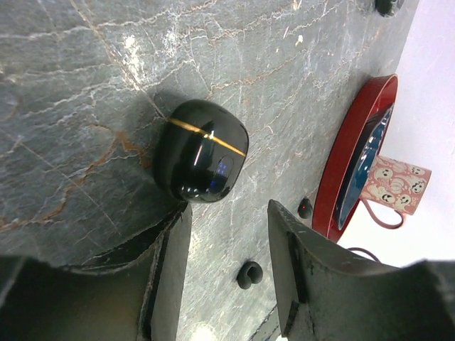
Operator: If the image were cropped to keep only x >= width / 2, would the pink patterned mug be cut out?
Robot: No
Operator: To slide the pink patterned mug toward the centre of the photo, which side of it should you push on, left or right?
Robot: Right
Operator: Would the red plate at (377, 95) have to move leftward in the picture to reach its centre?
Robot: Yes
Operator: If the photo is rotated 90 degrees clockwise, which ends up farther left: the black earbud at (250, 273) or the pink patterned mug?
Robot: The black earbud
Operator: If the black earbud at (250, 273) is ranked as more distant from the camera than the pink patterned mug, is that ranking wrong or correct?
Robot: Wrong
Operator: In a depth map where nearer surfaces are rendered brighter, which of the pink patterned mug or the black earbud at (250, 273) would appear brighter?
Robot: The black earbud
